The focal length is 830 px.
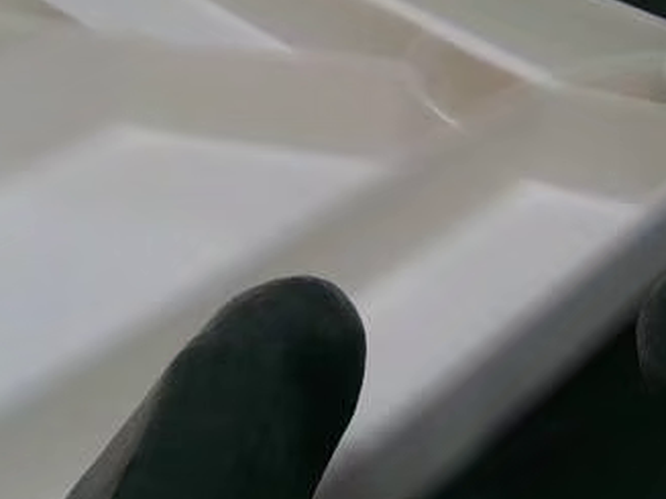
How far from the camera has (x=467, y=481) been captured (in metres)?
0.14

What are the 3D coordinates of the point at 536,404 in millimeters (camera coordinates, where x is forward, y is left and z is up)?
(155, -39, -30)

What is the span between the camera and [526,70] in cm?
23.7

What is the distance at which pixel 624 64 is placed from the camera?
0.695 ft

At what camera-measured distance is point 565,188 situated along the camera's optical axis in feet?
0.66

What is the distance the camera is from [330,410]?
0.08 m

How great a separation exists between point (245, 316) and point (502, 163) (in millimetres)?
128

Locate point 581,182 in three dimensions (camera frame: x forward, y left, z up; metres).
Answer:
(0.200, -0.062, 0.017)

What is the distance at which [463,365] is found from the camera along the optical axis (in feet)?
0.47

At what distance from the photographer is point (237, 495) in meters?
0.06

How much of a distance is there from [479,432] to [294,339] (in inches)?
2.98

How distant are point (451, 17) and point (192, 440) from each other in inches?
8.76

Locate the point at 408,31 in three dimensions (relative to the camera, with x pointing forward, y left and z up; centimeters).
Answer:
(25.7, -2.4, 6.8)

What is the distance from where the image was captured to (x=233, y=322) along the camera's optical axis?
3.36 inches

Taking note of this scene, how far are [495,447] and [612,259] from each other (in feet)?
0.15

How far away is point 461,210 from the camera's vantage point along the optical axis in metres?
0.20
